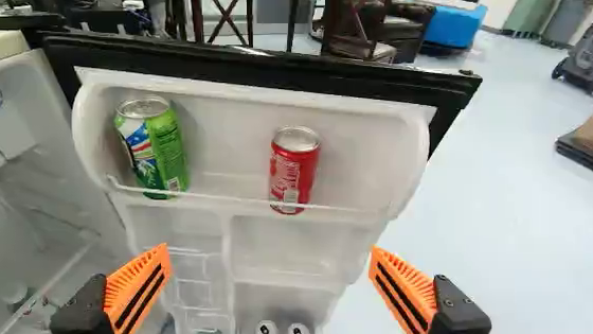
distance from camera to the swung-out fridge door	460 mm
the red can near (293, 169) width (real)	51 mm
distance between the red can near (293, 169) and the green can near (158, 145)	150 mm
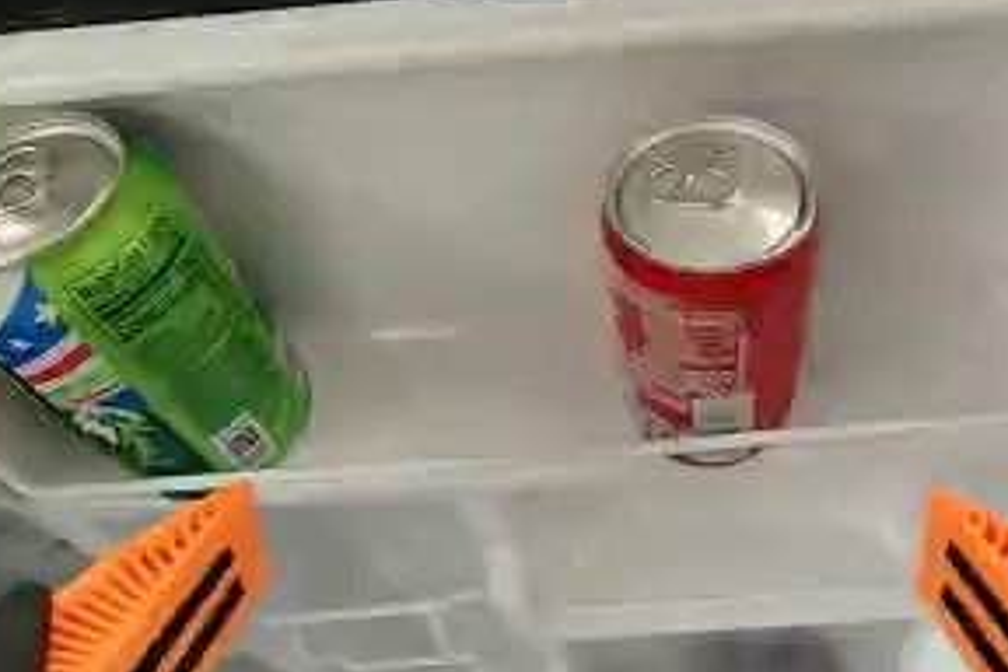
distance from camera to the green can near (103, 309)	201 mm
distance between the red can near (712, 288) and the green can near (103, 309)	146 mm
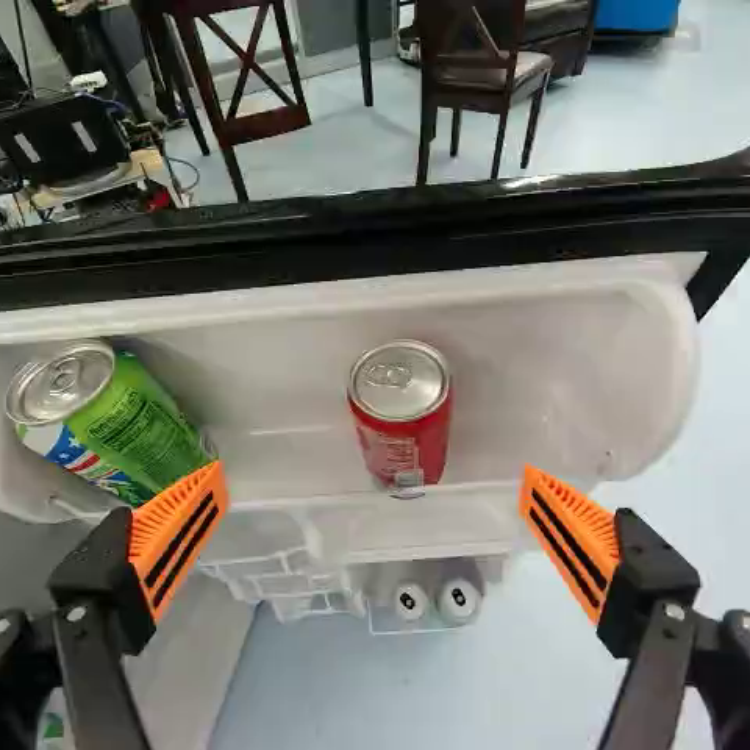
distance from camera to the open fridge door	163 mm
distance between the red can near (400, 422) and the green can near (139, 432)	140 mm
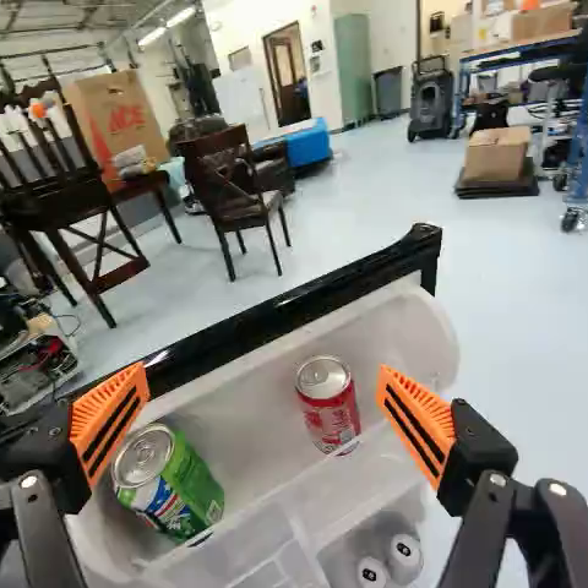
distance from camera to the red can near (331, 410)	269 mm
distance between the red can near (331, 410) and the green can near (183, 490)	142 mm
